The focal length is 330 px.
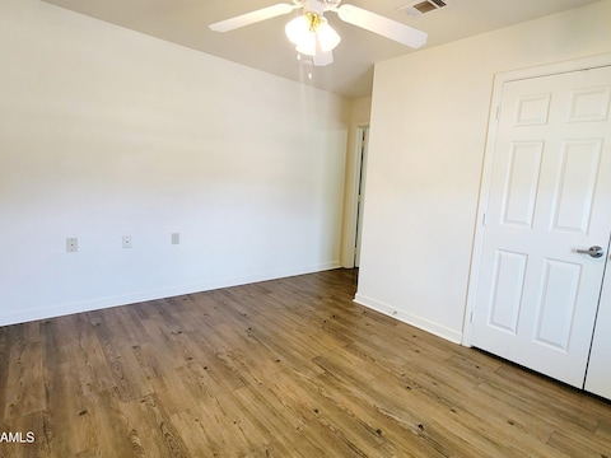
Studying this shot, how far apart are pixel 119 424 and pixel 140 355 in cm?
70

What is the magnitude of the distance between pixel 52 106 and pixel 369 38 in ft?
8.55

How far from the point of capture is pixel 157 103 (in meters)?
3.30

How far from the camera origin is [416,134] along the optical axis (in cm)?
286

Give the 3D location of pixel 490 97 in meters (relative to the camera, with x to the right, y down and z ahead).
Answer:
(1.43, -1.01, 2.33)

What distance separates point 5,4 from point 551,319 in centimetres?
454

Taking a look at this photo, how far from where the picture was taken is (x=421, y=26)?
7.62 feet

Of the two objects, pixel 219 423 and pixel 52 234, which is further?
pixel 52 234

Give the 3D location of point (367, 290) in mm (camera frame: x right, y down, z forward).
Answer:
(694, 669, 3462)

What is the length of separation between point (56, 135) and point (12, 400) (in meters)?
1.97

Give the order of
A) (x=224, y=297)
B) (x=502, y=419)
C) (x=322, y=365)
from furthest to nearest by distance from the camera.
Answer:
(x=224, y=297), (x=322, y=365), (x=502, y=419)

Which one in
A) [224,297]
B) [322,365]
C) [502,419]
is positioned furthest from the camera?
[224,297]

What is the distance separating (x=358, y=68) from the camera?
334 cm

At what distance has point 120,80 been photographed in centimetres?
311

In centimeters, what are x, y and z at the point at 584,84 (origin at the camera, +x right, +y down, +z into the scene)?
(179, -93, 186)

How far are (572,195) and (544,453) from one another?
60.5 inches

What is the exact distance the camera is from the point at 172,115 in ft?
11.1

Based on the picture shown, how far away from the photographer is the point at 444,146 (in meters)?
2.65

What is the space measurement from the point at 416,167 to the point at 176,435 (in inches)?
102

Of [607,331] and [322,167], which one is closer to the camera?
[607,331]

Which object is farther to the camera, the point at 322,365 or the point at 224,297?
the point at 224,297

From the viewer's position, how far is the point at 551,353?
207 cm

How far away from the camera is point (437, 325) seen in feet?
9.06
